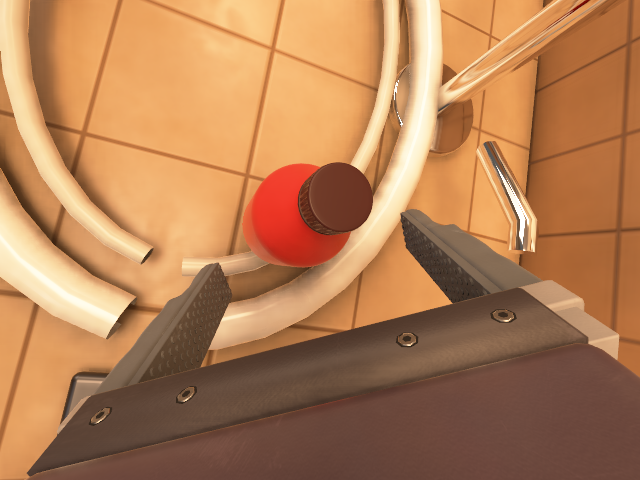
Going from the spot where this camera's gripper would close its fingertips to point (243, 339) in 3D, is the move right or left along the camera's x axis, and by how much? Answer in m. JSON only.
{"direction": "left", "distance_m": 0.058}

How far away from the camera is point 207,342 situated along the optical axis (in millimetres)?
145

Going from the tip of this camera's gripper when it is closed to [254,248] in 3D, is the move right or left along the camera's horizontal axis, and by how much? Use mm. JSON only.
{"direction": "left", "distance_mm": 43}

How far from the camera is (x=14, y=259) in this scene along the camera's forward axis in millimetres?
201

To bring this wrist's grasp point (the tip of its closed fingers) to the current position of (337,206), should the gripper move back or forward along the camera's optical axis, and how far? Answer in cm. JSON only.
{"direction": "back", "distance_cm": 5.0}

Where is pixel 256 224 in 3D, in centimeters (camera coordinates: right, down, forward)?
(-3.7, -0.9, 17.8)

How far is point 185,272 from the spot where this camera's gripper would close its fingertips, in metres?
0.111

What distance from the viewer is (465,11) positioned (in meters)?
0.382

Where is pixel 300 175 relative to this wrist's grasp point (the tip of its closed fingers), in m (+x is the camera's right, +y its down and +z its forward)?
(-0.007, -0.045, -0.014)

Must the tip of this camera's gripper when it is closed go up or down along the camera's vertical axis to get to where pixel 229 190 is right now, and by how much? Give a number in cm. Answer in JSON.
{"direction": "up", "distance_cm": 5.4}

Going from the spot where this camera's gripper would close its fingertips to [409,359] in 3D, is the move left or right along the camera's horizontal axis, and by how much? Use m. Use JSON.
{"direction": "right", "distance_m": 0.022}

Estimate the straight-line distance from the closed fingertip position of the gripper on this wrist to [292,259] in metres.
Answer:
0.013

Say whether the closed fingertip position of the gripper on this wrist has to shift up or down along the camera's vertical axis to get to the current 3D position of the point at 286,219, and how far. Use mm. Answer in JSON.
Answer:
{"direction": "up", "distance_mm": 20}

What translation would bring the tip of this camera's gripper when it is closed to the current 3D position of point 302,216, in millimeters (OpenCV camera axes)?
(-4, -20, -39)

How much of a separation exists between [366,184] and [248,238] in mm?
112

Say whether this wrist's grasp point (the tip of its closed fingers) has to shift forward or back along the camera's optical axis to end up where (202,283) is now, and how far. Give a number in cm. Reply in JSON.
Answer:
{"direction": "back", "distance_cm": 2.7}

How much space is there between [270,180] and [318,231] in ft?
0.168

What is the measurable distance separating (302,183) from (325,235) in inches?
1.19

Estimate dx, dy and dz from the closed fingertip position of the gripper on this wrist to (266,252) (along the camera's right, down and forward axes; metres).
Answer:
(-0.029, -0.002, 0.004)

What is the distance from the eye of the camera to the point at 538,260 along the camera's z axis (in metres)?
0.363
